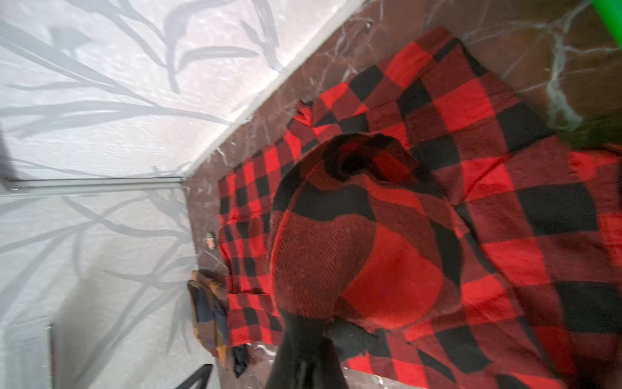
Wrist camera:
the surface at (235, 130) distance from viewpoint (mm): 512
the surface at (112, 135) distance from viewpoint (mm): 479
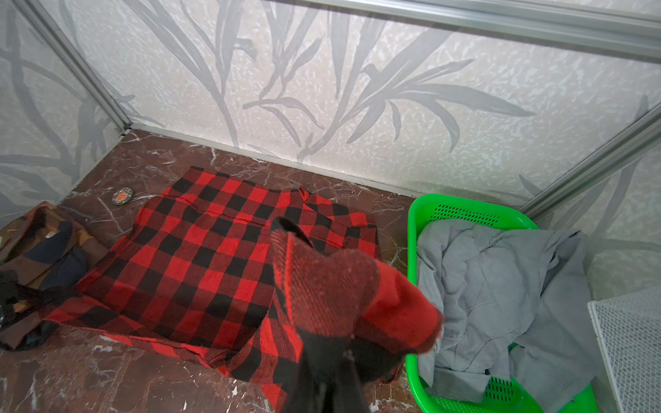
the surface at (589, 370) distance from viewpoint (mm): 336
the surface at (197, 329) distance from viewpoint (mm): 451
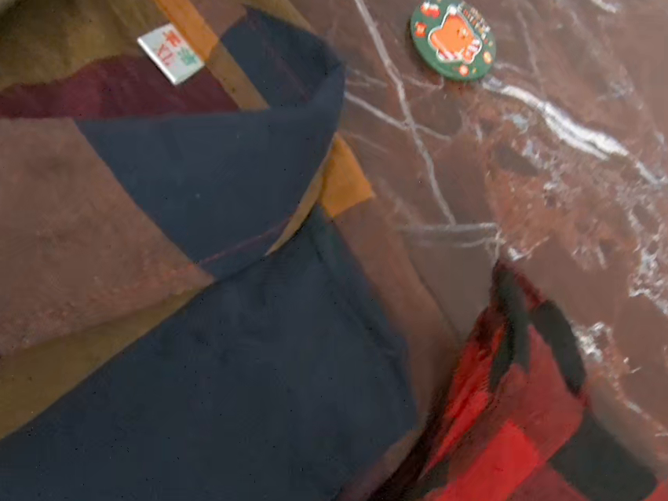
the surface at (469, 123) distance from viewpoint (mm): 271
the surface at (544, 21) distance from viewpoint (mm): 315
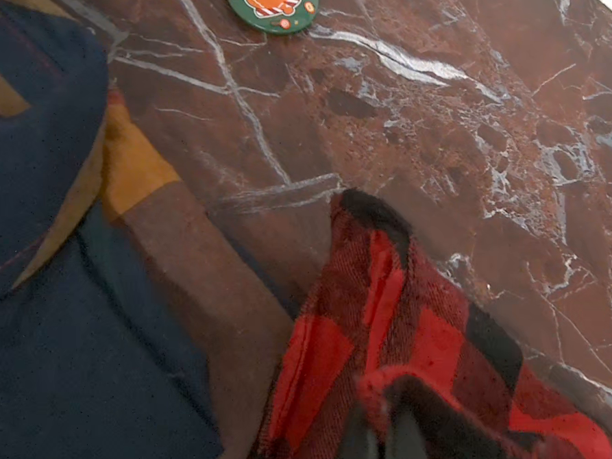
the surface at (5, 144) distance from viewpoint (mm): 130
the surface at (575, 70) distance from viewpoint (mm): 295
